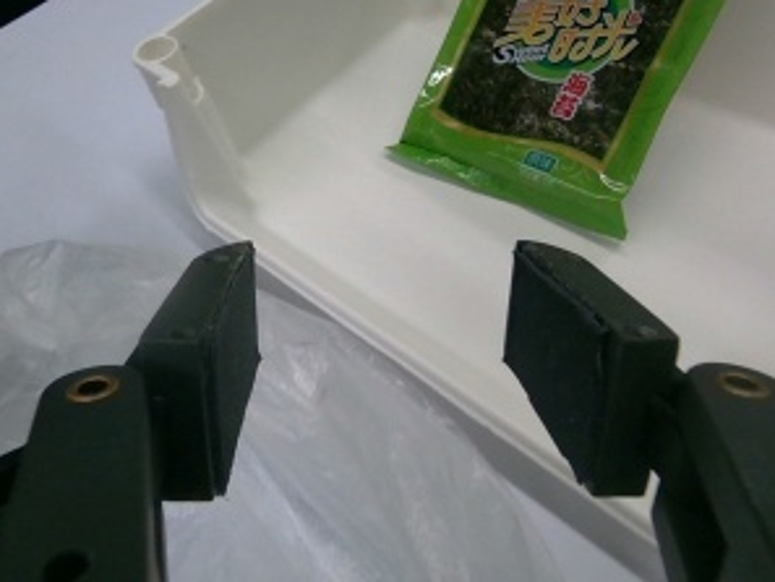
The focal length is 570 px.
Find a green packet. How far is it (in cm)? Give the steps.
Position in the image: (577, 32)
Edges: (459, 10), (668, 99)
Size in pixels = √((668 − 459)² + (99 − 10)²) = 227 px
True size ≈ 10.2 cm
Distance from the camera = focal length × true size / size in pixels = 570 × 10.2 / 227 = 25.6 cm
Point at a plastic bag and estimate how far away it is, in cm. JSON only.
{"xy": [366, 499], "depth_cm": 19.3}
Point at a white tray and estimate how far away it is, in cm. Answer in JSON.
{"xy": [760, 254], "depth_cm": 22.3}
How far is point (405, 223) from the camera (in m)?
0.26
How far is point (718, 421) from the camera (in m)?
0.06
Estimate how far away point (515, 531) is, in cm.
18.1
